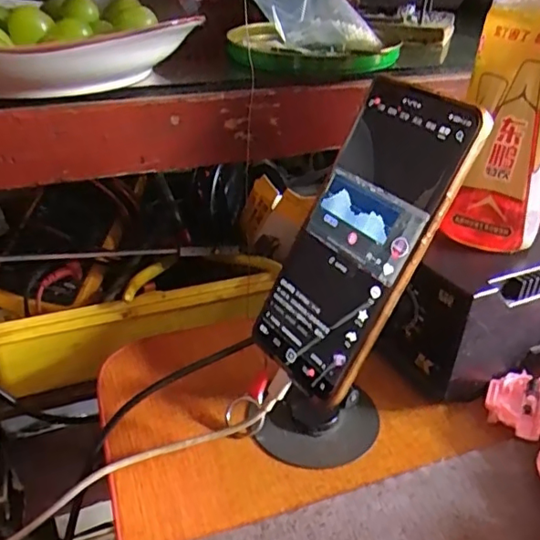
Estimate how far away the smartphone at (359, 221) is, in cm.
30.4
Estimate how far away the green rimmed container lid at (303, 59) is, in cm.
43.5
